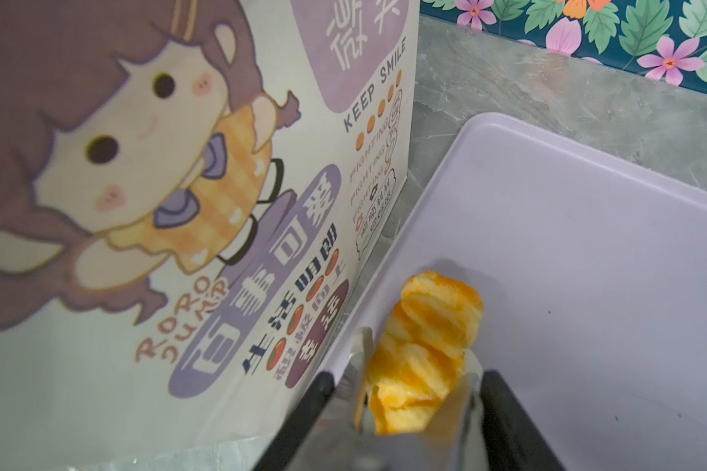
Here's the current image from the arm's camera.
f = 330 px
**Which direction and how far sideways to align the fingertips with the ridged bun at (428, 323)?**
0.016 meters right to line up with the ridged bun at (428, 323).

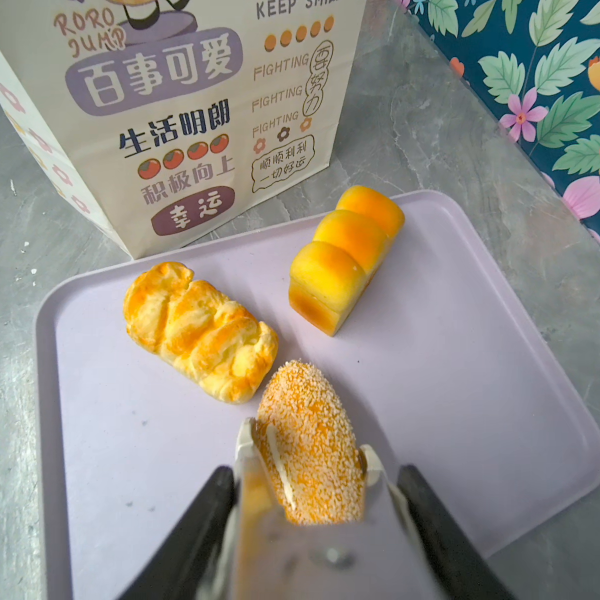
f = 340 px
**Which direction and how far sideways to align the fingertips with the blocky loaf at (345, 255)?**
0.026 meters right to line up with the blocky loaf at (345, 255).

